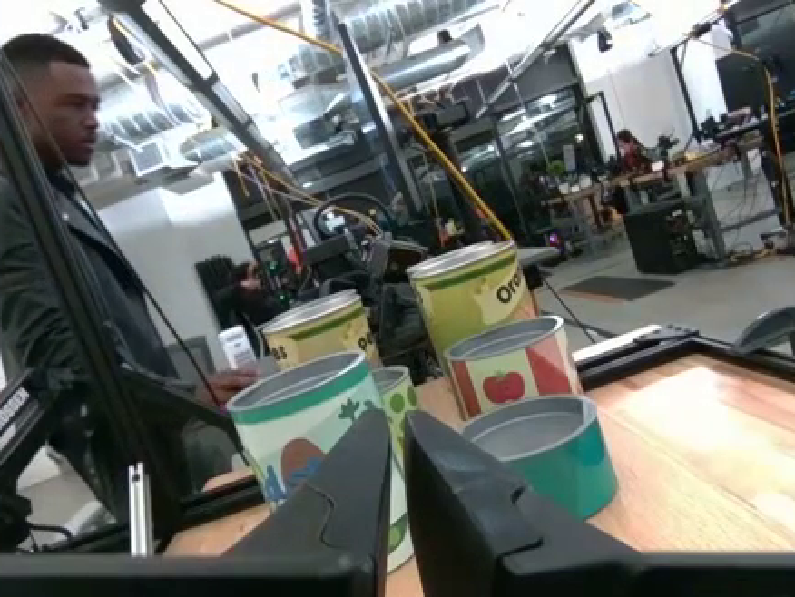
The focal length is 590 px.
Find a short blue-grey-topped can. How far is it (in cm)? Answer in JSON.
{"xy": [561, 450], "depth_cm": 21.8}
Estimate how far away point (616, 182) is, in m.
5.36
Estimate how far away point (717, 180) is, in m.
4.90
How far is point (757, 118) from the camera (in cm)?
408.3
